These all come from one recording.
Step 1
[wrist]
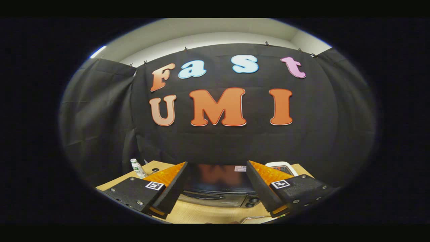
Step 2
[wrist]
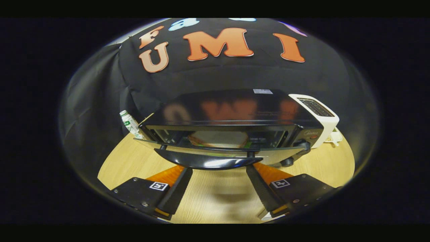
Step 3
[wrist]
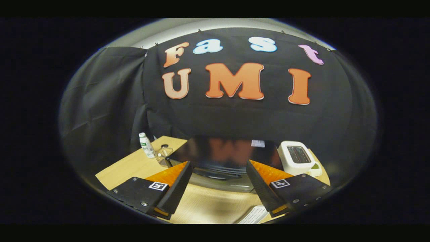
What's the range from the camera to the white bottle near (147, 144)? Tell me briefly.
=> 591 mm or so.
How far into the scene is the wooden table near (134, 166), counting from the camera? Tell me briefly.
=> Depth: 517 mm.
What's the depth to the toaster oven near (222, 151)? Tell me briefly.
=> 411 mm or so.
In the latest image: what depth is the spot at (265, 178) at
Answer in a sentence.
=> It's 91 mm away.
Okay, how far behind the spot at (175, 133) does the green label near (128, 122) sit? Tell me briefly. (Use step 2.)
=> Roughly 122 mm farther from the camera.
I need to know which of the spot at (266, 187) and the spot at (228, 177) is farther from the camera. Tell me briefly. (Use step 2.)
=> the spot at (228, 177)
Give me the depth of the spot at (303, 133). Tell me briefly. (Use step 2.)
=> Close to 141 mm.
